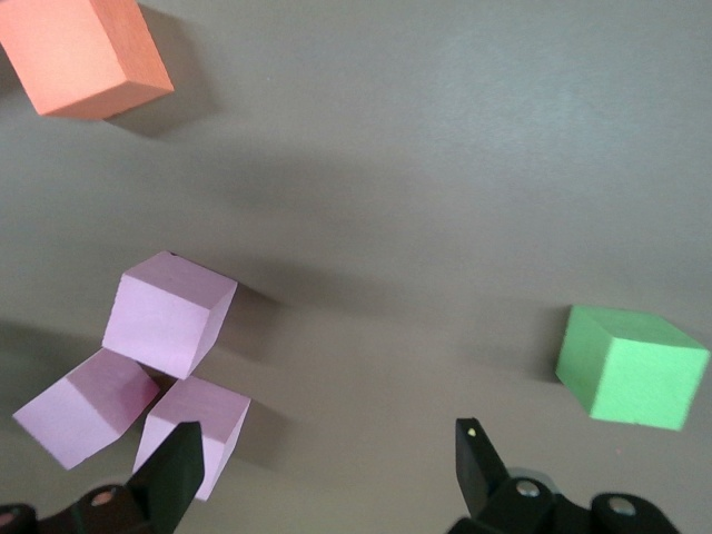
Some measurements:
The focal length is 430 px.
<question>Less than 14 centimeters from the camera: is that where the green cube at (631, 366) is?</question>
<answer>no</answer>
<question>Depth of the spot at (328, 243) from the viewer? Tell me briefly.</question>
<answer>Roughly 32.6 centimeters.</answer>
<question>Camera-to-spot at (673, 71) range? Tell me briefly.</question>
<answer>Maybe 27.4 centimeters.</answer>
<question>Has the spot at (476, 439) got more than 17 centimeters of space between it and the camera?</question>
<answer>no</answer>
<question>In this photo, does the spot at (290, 256) lie less than 20 centimeters from the point the shot was taken from?</question>
<answer>no</answer>
<question>Need depth of the spot at (574, 446) from the camera. Answer in a sentence.</question>
<answer>The depth is 36.0 centimeters.</answer>
